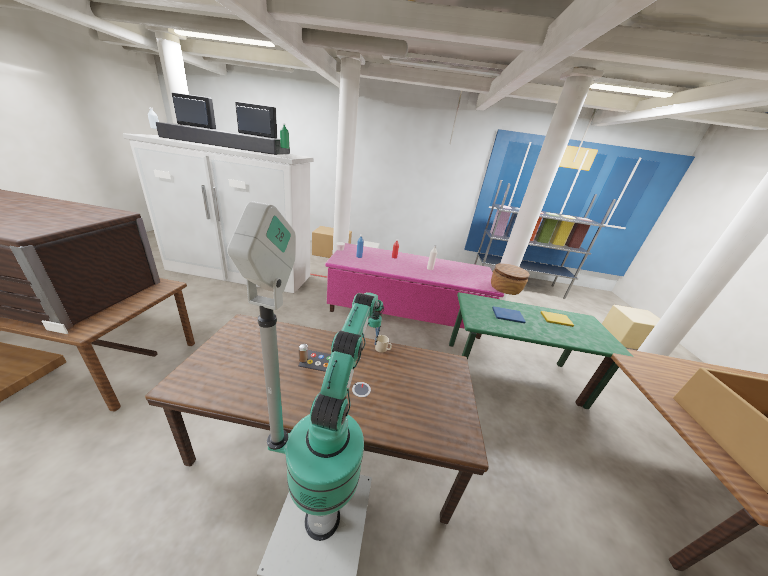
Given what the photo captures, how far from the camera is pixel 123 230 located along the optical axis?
2210 mm

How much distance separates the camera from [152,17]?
296.6cm

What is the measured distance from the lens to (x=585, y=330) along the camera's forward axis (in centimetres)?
287.5

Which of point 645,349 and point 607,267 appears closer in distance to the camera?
point 645,349

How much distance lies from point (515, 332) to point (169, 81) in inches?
216.83

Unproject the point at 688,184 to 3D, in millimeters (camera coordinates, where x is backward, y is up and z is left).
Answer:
(-4721, 1789, -5264)

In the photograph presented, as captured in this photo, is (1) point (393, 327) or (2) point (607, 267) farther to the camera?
(2) point (607, 267)

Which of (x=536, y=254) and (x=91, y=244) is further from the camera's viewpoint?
(x=536, y=254)

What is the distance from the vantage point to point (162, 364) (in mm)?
2737

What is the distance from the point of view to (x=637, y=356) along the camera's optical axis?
257.7 cm

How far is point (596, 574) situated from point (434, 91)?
20.127 ft

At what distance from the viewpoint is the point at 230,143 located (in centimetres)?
348.8

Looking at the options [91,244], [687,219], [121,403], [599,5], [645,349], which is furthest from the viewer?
[687,219]

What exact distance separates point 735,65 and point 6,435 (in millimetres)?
6045

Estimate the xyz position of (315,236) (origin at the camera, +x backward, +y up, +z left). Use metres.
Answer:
(-5.435, 1.025, 1.363)

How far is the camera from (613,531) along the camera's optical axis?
1.959 metres

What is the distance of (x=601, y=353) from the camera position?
8.434 feet

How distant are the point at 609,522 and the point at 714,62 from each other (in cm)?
350.9

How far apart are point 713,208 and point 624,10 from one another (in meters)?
4.920

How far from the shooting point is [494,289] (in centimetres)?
345.9

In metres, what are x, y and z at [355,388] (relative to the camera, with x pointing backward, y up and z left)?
(-1.822, -0.670, 0.190)

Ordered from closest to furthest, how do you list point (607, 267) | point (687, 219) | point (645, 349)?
point (645, 349) → point (687, 219) → point (607, 267)

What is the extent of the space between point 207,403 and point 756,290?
246.49 inches
